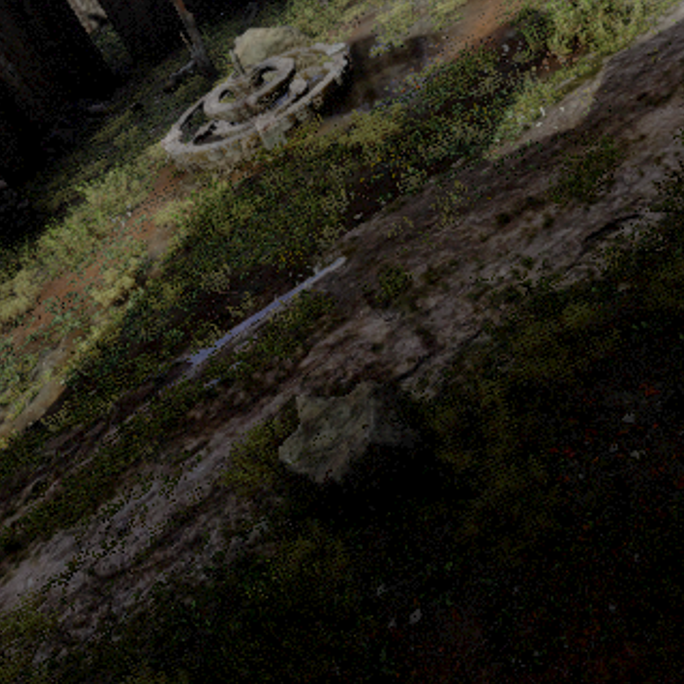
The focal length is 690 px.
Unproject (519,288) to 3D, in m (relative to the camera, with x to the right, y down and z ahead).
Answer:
(1.89, -0.55, 7.29)

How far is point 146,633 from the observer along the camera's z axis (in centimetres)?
610

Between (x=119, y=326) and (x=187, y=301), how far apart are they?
1237 mm

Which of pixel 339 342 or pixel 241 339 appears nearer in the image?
pixel 339 342

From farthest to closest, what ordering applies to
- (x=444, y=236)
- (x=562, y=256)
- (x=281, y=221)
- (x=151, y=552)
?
(x=281, y=221) → (x=444, y=236) → (x=562, y=256) → (x=151, y=552)

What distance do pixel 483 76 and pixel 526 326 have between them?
21.0 ft

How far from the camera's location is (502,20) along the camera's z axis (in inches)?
508

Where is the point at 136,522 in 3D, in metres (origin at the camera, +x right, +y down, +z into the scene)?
(-2.18, 1.93, 7.22)

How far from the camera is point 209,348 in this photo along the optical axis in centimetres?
909

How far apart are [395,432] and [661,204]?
380cm

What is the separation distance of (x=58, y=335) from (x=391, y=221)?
5944 mm

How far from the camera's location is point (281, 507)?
6521 mm

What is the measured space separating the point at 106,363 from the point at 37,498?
2.43 m

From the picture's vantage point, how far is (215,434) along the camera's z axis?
777 centimetres

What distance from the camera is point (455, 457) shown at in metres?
5.98

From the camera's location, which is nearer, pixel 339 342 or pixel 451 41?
pixel 339 342

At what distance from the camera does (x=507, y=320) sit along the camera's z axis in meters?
6.79

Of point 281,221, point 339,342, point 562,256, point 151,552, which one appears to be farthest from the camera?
point 281,221

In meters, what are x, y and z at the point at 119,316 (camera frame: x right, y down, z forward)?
(-3.45, -0.36, 10.87)

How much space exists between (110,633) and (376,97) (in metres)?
10.2

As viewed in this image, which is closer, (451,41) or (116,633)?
(116,633)

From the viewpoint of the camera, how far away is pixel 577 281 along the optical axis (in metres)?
7.00

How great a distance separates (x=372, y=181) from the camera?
10544mm
